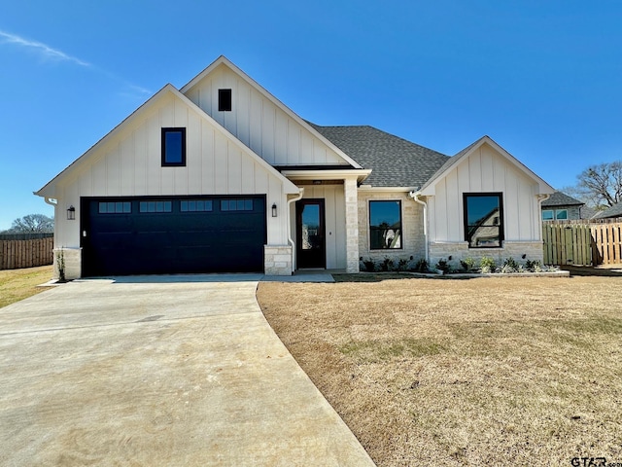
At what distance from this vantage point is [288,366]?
3.38 meters

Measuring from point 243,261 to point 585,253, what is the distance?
1426cm

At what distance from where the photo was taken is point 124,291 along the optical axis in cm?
802

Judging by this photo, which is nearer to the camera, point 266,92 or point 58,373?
point 58,373

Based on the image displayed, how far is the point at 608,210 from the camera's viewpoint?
28.8 meters

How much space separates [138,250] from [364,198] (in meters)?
8.05

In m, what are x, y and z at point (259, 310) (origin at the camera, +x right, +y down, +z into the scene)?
(-0.93, 1.38, 5.80)

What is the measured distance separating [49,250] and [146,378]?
18606 mm

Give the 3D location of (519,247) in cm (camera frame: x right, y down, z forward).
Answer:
(733, 50, 1144)

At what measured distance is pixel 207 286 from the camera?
839 centimetres

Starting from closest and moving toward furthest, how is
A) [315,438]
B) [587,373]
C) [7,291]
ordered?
[315,438] → [587,373] → [7,291]

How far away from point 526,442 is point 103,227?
11666 millimetres

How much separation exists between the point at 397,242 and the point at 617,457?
34.9ft

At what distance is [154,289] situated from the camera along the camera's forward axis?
8180mm

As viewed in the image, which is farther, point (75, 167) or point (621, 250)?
point (621, 250)

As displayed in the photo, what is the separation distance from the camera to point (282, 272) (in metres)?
10.4

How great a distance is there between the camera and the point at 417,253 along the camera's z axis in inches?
483

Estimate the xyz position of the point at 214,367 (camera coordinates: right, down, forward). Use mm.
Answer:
(-1017, 1406, 3424)

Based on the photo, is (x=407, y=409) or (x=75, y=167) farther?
(x=75, y=167)

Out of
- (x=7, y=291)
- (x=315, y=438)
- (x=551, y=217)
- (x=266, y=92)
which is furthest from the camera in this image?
(x=551, y=217)

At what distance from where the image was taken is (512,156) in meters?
11.2

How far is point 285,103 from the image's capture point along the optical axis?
11.8 m

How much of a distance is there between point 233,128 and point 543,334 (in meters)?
10.9
